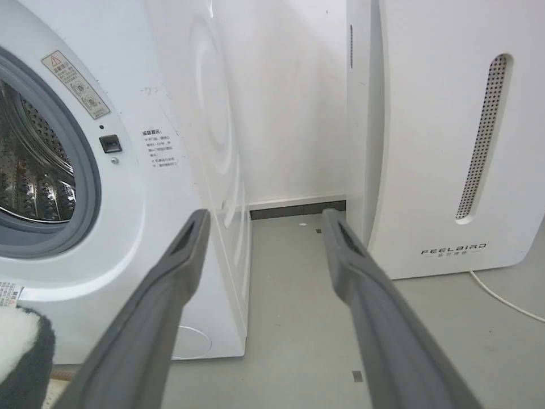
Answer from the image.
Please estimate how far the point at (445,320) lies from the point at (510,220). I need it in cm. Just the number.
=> 25.2
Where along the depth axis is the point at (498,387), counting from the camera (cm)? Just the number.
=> 48.8
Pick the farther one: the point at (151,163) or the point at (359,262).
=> point at (151,163)
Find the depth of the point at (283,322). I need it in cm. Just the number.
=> 65.4
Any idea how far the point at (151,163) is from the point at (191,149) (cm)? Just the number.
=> 5.1
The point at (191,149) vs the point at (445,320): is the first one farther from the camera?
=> no
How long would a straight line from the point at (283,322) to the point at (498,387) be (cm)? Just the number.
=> 41.0
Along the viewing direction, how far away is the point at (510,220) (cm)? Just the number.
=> 59.2
